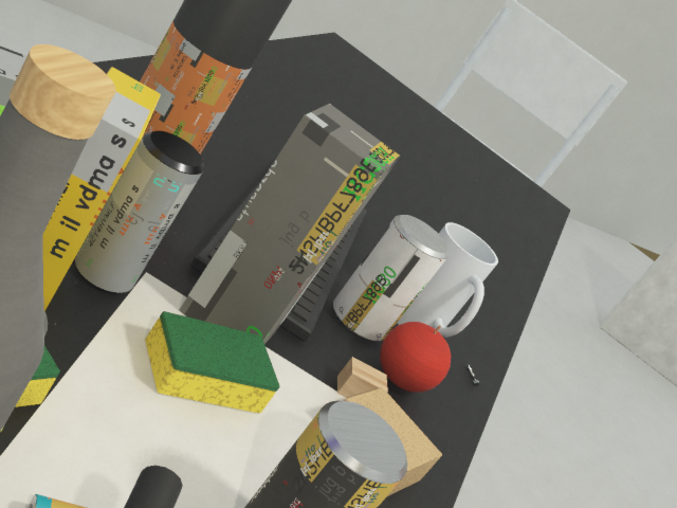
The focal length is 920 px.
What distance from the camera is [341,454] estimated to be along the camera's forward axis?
1.781 feet

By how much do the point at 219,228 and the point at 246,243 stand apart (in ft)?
0.68

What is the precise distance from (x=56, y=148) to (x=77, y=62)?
1.23 inches

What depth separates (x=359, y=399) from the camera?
0.77 metres

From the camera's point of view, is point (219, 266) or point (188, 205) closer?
point (219, 266)

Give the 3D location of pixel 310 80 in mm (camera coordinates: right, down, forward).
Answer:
(-47, -292, 1547)

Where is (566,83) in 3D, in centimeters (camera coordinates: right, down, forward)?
(66.4, -49.8, 266.6)

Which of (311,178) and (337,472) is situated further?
(311,178)

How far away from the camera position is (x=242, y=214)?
2.439 ft

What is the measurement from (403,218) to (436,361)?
146 mm

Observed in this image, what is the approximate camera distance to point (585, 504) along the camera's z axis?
2.37m

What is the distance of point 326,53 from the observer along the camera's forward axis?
174.9cm

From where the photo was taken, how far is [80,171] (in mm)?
605

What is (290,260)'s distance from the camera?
74.3cm

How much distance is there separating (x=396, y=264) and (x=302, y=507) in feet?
1.22

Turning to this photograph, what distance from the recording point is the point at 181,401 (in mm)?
694

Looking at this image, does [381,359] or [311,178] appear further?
[381,359]
